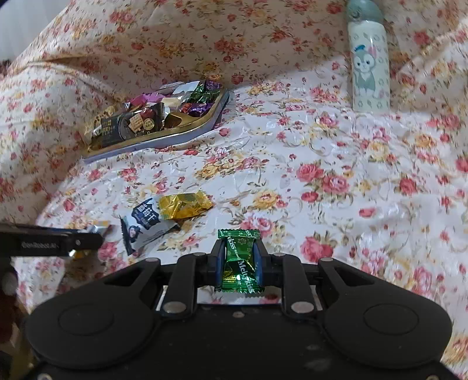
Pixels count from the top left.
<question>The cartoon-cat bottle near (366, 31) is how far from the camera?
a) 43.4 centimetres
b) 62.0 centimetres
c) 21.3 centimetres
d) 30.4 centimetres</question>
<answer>c</answer>
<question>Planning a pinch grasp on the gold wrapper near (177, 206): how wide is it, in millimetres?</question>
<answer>24 millimetres</answer>
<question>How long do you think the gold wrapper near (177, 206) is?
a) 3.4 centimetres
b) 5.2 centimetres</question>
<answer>b</answer>
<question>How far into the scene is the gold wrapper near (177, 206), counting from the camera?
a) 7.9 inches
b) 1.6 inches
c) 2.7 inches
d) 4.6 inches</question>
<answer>a</answer>
